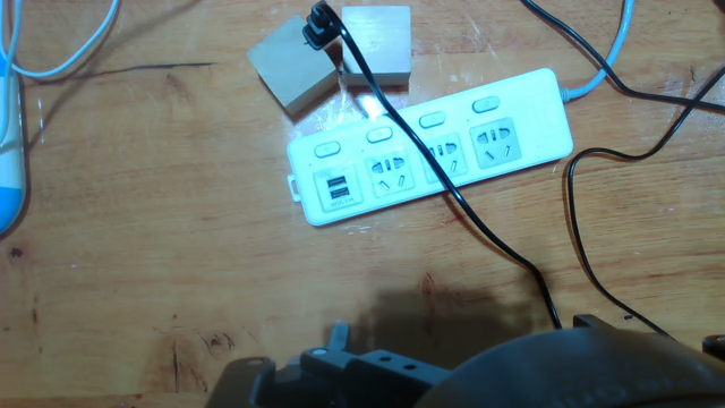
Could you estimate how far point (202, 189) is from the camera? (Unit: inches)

16.8

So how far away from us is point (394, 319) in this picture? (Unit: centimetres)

42.8

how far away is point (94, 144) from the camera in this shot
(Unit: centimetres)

42.7

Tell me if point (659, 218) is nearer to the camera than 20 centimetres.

no

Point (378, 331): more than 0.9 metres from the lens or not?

no

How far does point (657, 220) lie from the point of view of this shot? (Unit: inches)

16.7

